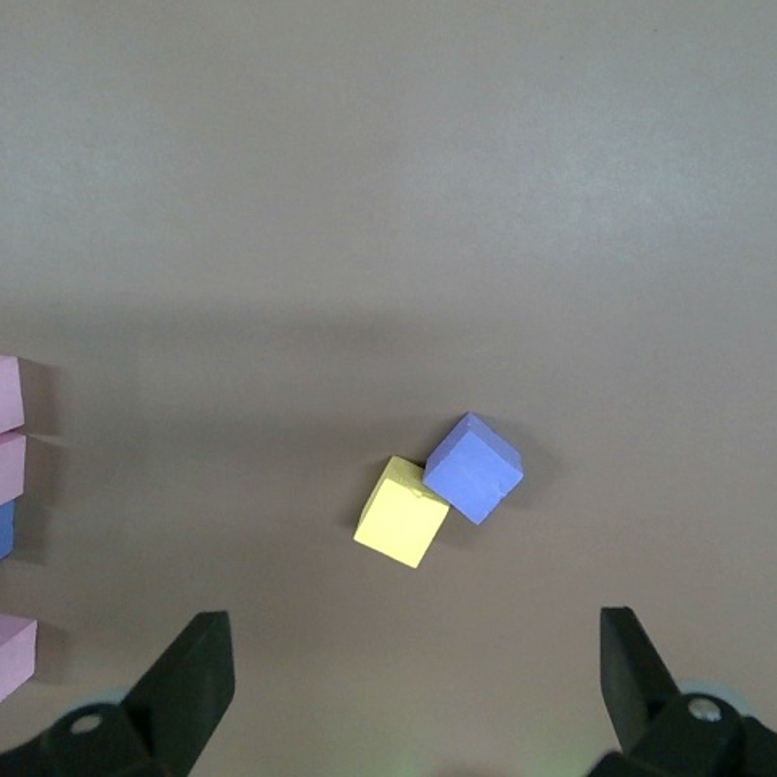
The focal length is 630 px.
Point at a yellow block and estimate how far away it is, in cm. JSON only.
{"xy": [402, 517], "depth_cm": 51.5}
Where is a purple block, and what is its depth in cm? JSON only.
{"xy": [475, 468], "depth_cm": 50.2}
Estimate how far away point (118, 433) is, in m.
0.566
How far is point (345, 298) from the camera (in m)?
0.533
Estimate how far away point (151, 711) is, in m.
0.114
